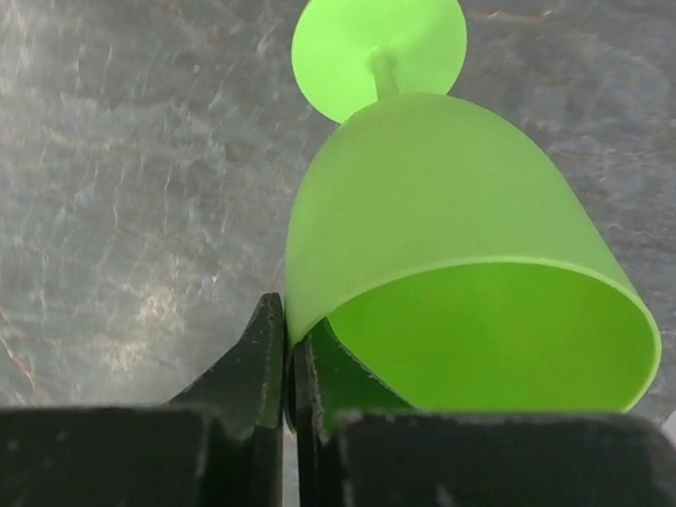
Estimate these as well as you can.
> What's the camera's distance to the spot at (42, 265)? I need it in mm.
About 329 millimetres.
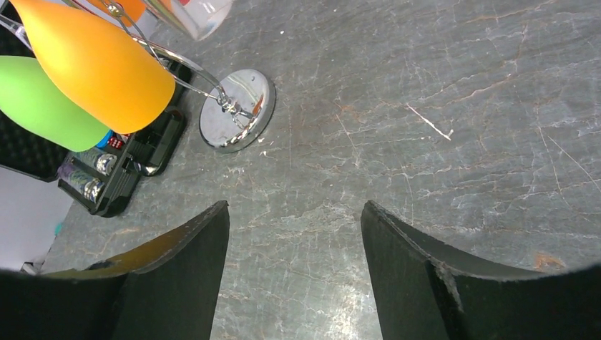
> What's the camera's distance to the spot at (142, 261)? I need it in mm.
About 77 millimetres.
